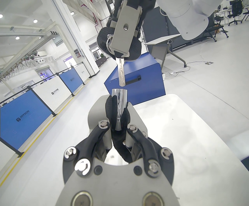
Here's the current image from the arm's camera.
For this image, is the camera closer to the chrome cylinder lock @ 118,97 or not, when compared with pixel 48,48? yes
Tell me how far into the scene the silver key @ 121,74 sits, measured from the camera. Answer in metres. 0.12 m
How far from the camera would you say pixel 81,70 is in metres? 5.39 m
